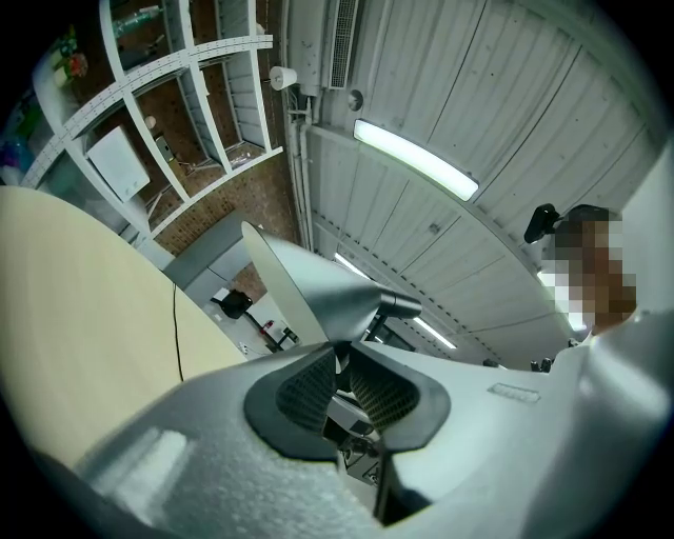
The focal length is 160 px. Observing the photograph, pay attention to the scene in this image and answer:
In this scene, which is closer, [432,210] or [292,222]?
[432,210]

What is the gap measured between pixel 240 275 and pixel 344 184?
2605 mm

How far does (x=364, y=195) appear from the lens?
85.47 inches

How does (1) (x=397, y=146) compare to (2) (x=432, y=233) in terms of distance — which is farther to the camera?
(2) (x=432, y=233)

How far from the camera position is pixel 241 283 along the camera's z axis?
3.116 metres

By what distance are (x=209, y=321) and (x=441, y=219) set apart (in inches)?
88.16

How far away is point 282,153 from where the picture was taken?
195.1cm

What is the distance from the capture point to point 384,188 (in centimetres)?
187.6

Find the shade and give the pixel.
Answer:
(310, 286)

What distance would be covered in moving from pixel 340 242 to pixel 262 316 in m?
2.915

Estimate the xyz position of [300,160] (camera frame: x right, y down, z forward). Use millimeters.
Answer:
(-510, -1509, 1966)

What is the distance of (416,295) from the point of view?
2777mm

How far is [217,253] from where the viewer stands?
1.586 m

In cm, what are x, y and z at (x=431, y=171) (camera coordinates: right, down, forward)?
(75.4, -77.1, 104.5)

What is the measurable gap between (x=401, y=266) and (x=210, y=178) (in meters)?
3.094

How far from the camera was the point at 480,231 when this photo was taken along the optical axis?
1157 mm

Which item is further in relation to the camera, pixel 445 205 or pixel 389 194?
pixel 389 194

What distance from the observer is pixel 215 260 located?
5.095 feet
